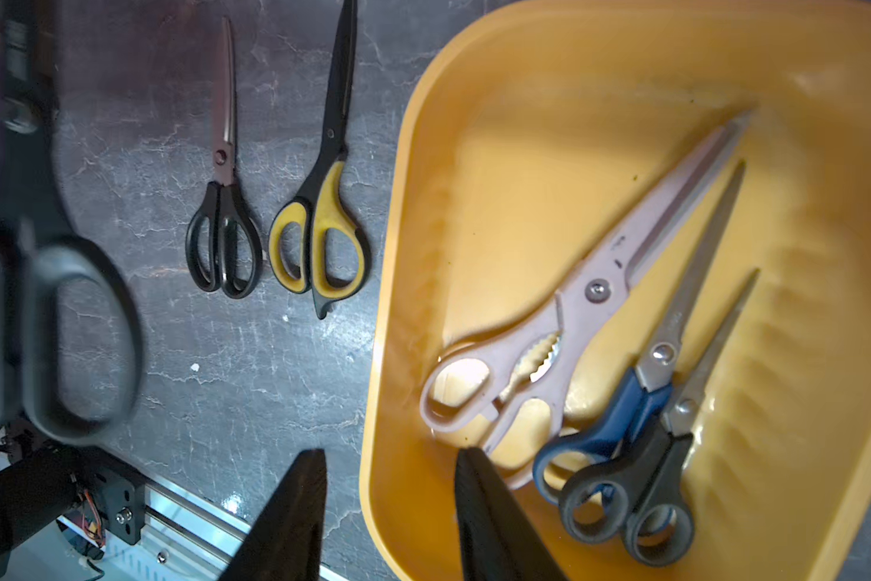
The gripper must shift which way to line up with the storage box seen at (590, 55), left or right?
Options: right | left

right

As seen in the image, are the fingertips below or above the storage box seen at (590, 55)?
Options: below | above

below

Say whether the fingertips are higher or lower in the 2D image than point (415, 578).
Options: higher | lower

higher

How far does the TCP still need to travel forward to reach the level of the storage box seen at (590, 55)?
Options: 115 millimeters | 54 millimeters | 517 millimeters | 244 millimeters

115 millimeters

